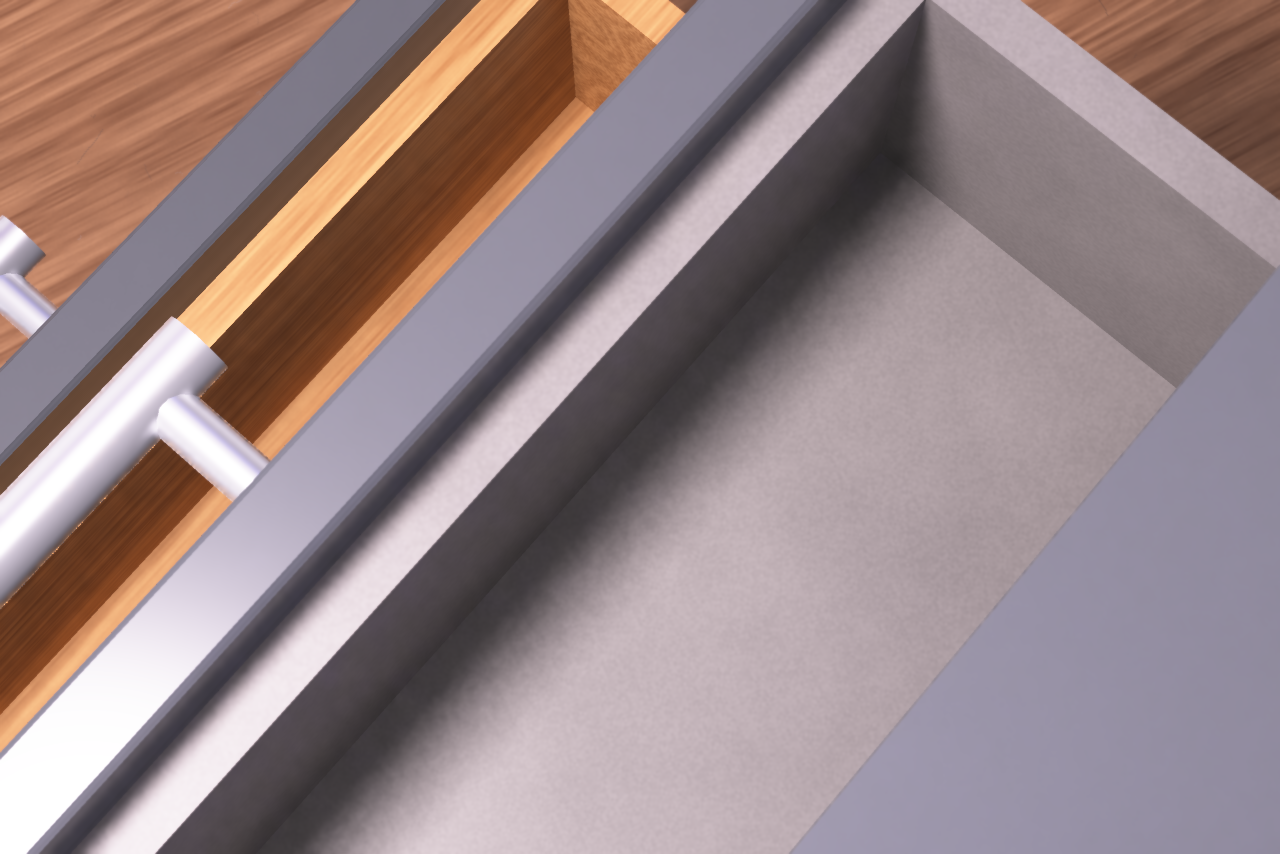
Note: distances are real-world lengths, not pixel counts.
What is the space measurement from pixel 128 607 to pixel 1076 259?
0.20 m

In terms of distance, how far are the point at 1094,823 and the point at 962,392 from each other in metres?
0.11

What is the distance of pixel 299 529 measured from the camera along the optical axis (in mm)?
264

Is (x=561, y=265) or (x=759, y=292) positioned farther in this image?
(x=759, y=292)

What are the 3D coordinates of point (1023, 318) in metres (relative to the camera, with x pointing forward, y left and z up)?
(0.347, -0.062, 0.018)

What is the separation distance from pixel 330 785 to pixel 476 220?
15.2 cm

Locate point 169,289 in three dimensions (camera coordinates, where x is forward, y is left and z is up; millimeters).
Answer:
(365, 80, 23)

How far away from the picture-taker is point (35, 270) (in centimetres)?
54.9

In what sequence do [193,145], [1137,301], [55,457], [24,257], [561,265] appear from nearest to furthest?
1. [561,265]
2. [55,457]
3. [1137,301]
4. [24,257]
5. [193,145]

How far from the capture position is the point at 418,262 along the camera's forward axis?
0.44m

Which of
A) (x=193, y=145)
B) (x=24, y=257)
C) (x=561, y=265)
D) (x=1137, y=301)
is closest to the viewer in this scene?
(x=561, y=265)

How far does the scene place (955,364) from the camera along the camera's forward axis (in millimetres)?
345

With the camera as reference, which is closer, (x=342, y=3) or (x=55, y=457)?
(x=55, y=457)

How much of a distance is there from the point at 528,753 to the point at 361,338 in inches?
5.27

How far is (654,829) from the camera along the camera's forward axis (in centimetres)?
32.8

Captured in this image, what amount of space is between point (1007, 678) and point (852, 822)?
0.081 feet

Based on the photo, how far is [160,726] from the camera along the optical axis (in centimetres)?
26.2

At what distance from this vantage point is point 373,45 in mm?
374

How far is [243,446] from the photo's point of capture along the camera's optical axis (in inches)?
11.89

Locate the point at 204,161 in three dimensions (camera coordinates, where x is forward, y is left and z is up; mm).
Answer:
(369, 75, 46)

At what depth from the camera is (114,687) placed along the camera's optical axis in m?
0.26

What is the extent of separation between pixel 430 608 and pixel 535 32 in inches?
5.47
